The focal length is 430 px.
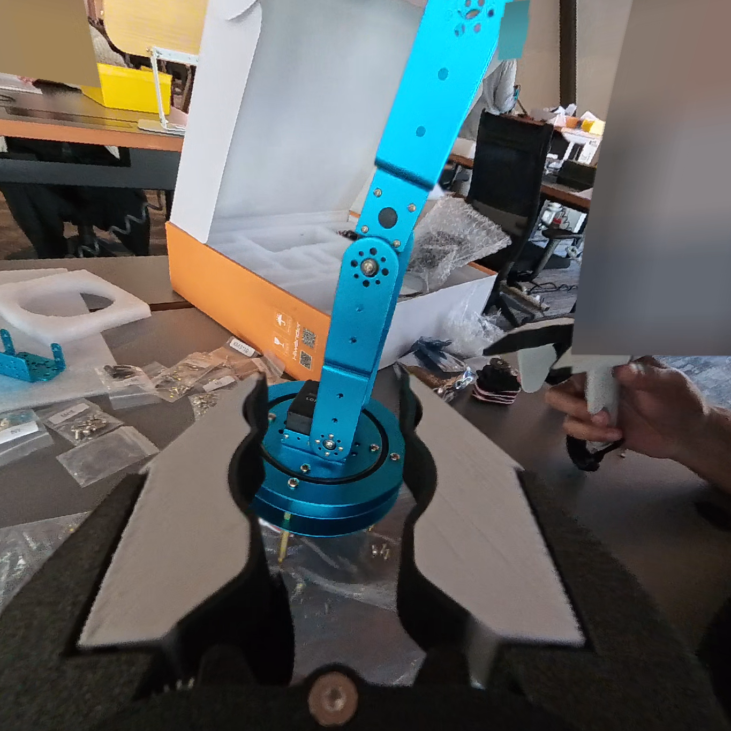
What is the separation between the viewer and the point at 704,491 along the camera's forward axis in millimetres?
443

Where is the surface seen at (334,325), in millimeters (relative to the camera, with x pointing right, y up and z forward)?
(-16, 17, 213)

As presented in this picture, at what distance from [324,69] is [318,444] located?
17.84 inches

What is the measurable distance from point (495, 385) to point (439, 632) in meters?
0.436

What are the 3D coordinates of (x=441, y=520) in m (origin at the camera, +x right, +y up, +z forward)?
(0.014, -0.030, 0.078)

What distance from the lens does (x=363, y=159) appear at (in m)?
0.682

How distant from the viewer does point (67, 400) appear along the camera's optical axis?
13.97 inches

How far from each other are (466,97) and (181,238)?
17.30 inches

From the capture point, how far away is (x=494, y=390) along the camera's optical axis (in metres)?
0.486

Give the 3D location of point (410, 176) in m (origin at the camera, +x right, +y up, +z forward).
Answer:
(0.017, 0.071, 0.181)

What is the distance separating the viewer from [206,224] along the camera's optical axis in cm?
47.7

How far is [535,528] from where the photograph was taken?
0.078 meters

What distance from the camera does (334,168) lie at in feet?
2.153

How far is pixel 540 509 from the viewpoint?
0.083 meters

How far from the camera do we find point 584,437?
386mm
